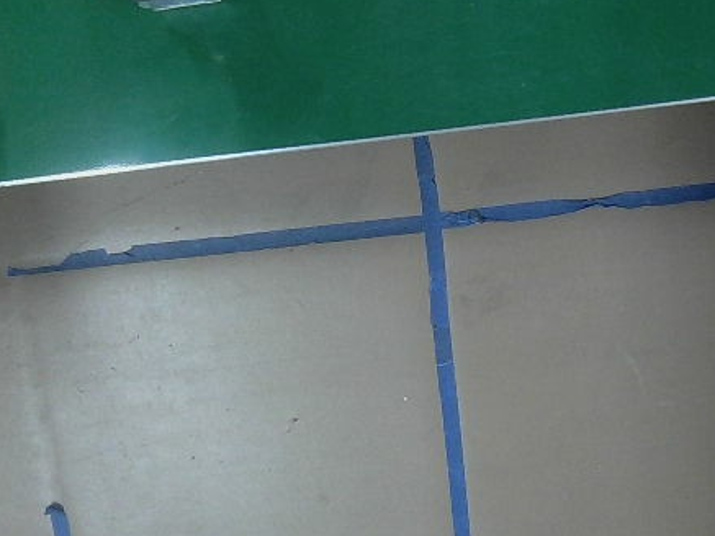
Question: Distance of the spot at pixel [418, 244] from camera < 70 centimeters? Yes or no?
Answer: Yes

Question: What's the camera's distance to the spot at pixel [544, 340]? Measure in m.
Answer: 0.441 meters

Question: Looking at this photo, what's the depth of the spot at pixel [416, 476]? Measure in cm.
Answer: 45.8 centimeters

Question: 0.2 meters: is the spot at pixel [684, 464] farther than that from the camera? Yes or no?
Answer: Yes

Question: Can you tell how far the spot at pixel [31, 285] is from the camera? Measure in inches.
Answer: 18.0 inches

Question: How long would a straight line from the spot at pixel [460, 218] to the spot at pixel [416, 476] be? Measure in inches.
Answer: 6.3 inches

